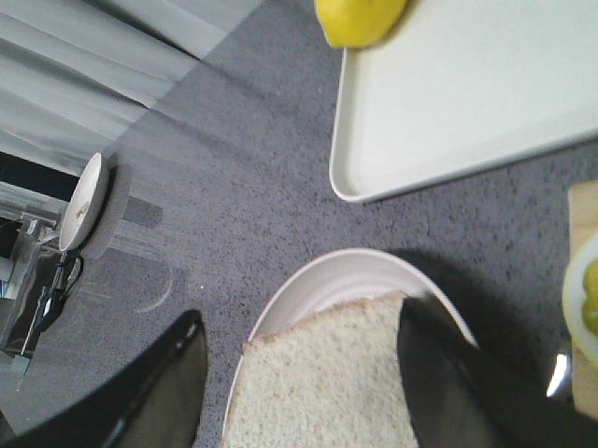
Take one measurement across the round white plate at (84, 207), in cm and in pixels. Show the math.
Physical size ≈ 19.2 cm
Edges: (66, 249), (104, 159)
Size in pixels = √((104 - 66)² + (249 - 159)²) = 98 px
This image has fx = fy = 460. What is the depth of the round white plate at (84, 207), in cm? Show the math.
Depth = focal length · physical size / size in pixels = 460 · 19.2 / 98 = 90.1 cm
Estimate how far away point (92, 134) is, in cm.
102.1
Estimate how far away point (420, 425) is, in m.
0.10
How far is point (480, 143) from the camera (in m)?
0.25
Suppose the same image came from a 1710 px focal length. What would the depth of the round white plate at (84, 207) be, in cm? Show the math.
Depth = focal length · physical size / size in pixels = 1710 · 19.2 / 98 = 335.0 cm
